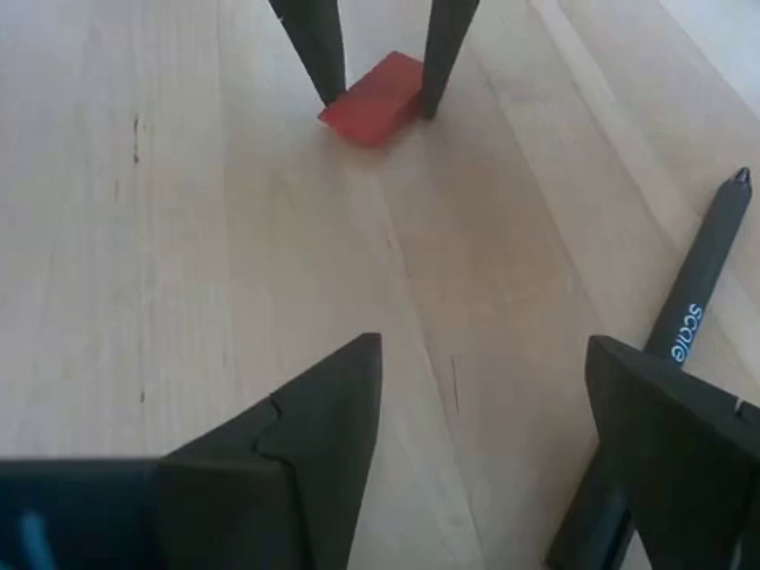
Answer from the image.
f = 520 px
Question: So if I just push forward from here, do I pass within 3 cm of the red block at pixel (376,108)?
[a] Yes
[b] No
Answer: b

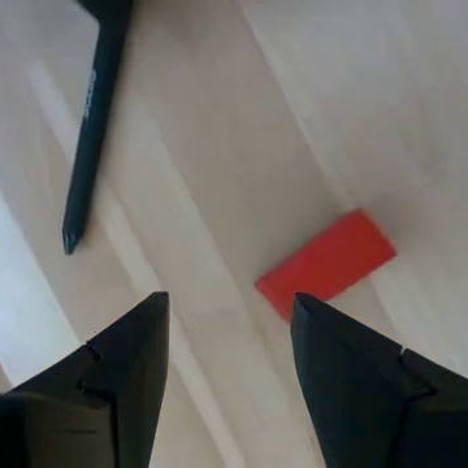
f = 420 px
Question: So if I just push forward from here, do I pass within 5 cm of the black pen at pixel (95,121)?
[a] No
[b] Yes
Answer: a

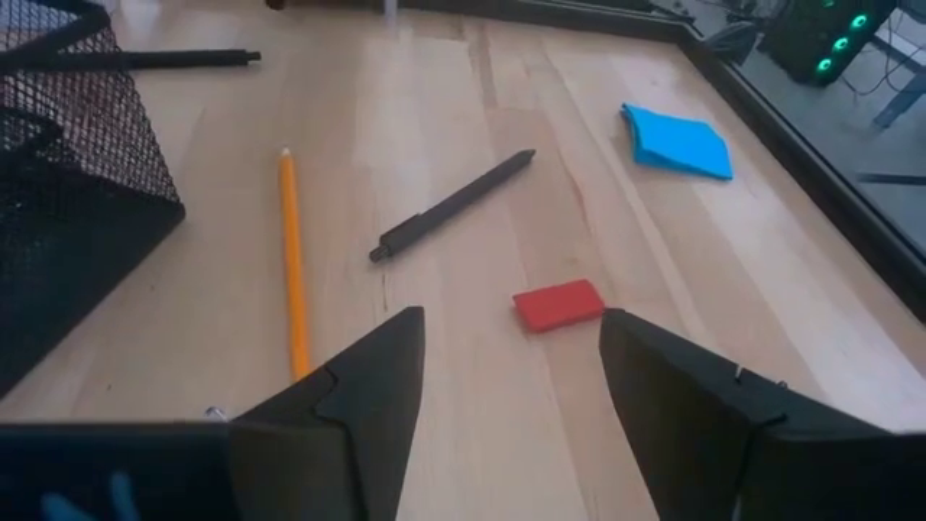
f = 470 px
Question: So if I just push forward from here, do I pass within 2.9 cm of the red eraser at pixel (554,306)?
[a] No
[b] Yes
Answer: a

